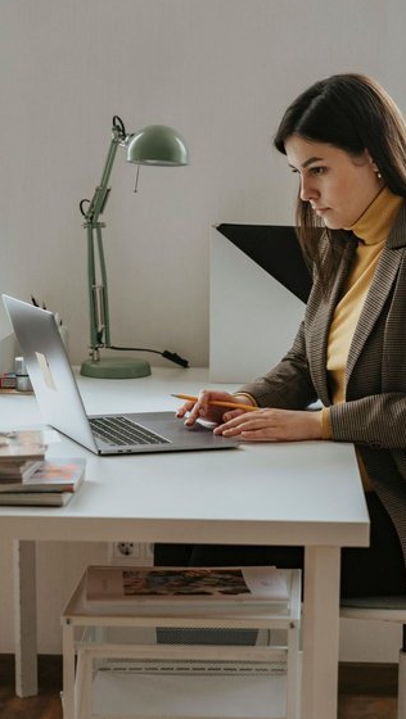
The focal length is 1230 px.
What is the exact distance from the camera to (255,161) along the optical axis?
2806mm

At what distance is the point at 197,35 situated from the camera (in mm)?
2778

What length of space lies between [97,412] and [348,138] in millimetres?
676

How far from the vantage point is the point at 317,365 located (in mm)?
2295

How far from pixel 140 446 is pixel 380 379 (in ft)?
1.45

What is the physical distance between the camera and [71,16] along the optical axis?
2796 mm

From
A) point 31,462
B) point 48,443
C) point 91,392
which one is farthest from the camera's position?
point 91,392

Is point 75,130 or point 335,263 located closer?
point 335,263

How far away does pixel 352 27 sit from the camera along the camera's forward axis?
2.74m

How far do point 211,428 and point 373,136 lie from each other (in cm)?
57

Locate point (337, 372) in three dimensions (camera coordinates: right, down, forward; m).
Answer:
(0.25, 0.02, 2.27)

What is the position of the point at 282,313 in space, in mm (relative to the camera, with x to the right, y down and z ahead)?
(172, -99, 2687)

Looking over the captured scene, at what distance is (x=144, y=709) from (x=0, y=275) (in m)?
1.38

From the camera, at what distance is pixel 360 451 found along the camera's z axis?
2073mm

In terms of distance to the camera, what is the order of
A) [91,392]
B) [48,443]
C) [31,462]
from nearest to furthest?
[31,462] < [48,443] < [91,392]

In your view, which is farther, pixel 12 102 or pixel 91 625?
pixel 12 102

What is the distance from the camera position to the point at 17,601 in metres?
2.84

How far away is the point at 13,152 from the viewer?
2.84 meters

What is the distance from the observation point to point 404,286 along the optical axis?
81.1 inches

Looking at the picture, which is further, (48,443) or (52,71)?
(52,71)

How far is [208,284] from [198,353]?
6.5 inches

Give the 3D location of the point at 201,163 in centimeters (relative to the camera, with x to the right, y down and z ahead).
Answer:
(0, -44, 282)

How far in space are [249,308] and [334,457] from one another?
811 mm
